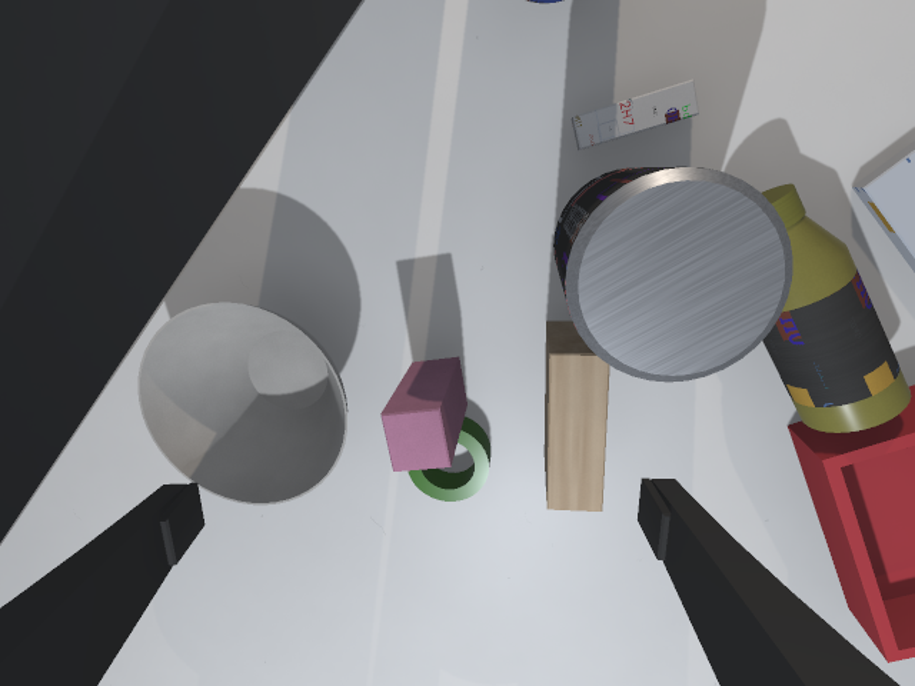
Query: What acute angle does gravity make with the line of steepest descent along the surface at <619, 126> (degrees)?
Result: 90
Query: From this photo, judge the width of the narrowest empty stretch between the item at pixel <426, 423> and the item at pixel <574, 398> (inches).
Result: 1.8
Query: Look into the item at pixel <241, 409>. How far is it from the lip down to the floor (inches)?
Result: 2.2
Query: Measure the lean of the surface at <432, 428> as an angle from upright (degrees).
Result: 90
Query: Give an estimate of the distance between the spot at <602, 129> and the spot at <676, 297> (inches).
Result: 4.5
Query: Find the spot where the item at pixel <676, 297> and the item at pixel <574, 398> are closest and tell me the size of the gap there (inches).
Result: 0.3
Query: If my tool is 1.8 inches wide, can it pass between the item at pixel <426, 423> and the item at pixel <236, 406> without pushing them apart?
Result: no
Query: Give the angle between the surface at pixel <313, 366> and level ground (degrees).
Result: 0
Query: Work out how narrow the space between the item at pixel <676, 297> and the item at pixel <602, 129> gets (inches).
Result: 0.5
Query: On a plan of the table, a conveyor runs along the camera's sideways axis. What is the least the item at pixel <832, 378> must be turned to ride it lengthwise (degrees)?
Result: 59
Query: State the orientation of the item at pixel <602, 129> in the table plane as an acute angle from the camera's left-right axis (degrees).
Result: 16
